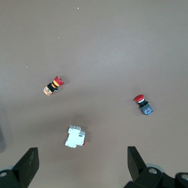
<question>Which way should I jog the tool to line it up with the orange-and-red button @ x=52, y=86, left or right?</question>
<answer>left</answer>
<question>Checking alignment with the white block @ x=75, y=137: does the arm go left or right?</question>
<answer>left</answer>
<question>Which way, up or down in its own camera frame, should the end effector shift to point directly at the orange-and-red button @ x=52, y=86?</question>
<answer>up</answer>
